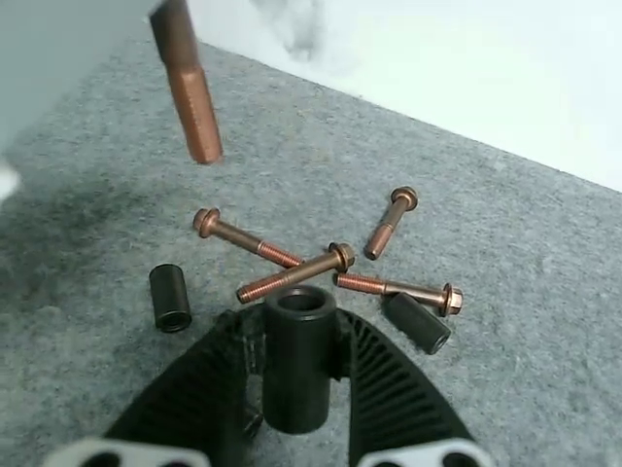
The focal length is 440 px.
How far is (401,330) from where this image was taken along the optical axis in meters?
0.245

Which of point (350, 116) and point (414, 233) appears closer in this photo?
point (414, 233)

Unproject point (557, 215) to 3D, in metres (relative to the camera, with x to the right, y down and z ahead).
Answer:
(0.191, -0.015, 0.359)

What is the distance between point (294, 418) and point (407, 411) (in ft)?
0.148

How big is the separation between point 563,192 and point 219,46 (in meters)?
0.395

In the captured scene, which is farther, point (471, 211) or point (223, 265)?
point (471, 211)

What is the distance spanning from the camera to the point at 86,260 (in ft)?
0.802

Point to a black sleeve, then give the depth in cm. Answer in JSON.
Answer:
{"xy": [299, 365], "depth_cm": 11.6}

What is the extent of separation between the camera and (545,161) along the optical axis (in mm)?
420

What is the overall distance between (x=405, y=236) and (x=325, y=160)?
0.101m

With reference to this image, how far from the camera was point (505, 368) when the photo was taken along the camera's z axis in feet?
0.782

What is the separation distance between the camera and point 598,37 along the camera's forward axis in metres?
0.351

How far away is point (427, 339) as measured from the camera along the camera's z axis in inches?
9.33

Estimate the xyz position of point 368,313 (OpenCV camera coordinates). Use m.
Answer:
(0.026, 0.046, 0.251)

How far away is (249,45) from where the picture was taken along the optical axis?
49.2 centimetres

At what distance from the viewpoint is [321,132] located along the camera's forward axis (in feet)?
1.293

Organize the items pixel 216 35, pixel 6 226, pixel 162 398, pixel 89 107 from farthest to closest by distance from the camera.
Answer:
pixel 216 35 > pixel 89 107 > pixel 6 226 > pixel 162 398

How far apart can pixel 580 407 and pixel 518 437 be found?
0.148 feet
